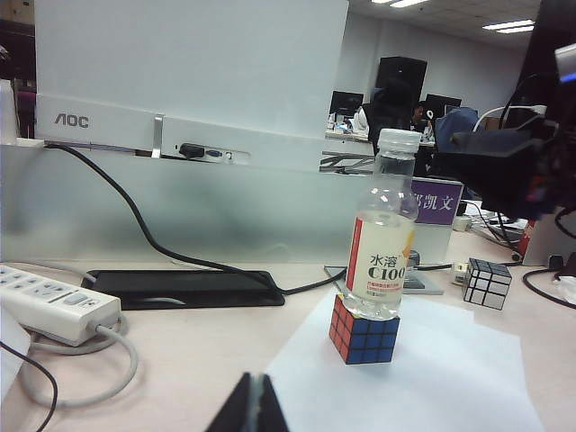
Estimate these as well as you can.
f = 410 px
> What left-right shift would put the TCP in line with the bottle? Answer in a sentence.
Centering the tool tip on the bottle calls for a sideways translation of 9.6 cm to the right.
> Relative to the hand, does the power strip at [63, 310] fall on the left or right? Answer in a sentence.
The lateral correction needed for the power strip at [63, 310] is to the left.
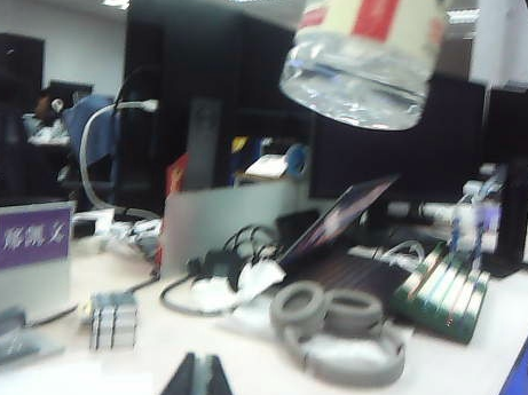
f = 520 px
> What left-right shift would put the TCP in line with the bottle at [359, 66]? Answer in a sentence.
Centering the tool tip on the bottle calls for a sideways translation of 5.1 cm to the right.
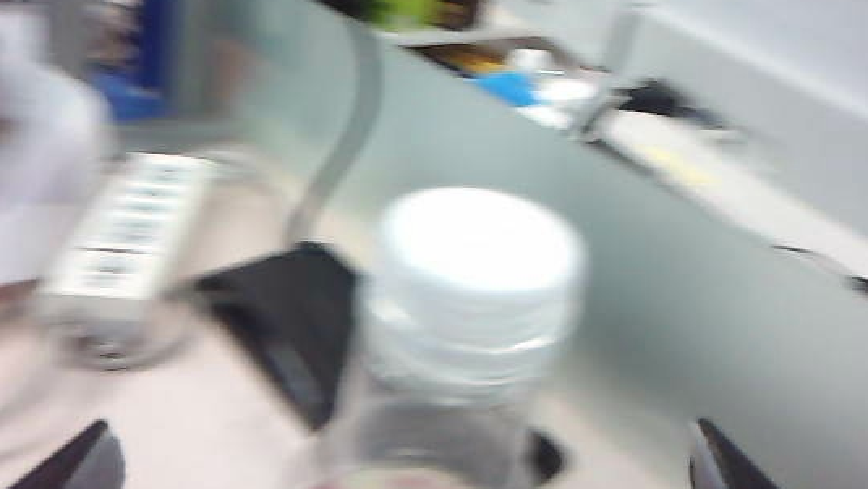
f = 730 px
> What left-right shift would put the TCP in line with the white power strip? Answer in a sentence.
Centering the tool tip on the white power strip calls for a sideways translation of 20.9 cm to the left.
